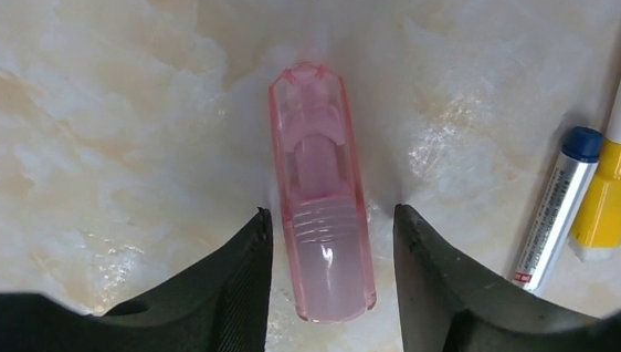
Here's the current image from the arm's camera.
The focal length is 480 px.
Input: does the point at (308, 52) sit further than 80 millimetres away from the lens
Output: Yes.
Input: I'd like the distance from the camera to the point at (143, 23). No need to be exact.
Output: 125 millimetres.
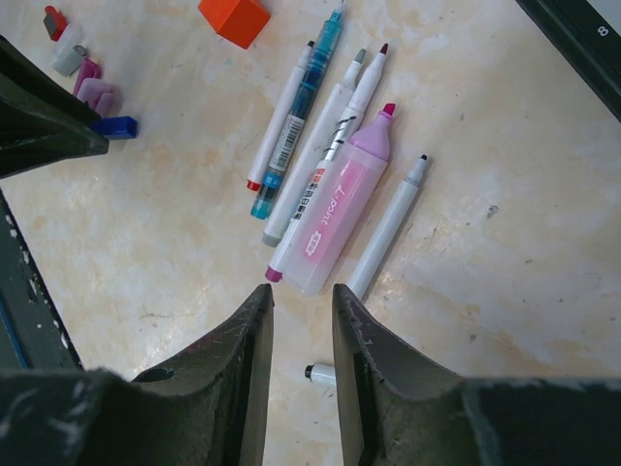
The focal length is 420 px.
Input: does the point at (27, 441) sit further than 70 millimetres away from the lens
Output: No.
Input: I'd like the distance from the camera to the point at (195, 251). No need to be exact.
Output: 273 millimetres.
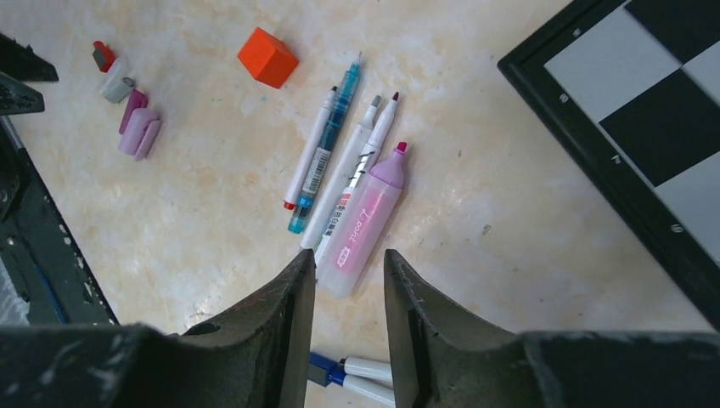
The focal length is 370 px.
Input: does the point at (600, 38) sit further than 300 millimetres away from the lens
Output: No.
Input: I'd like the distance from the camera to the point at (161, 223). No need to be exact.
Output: 318 millimetres.
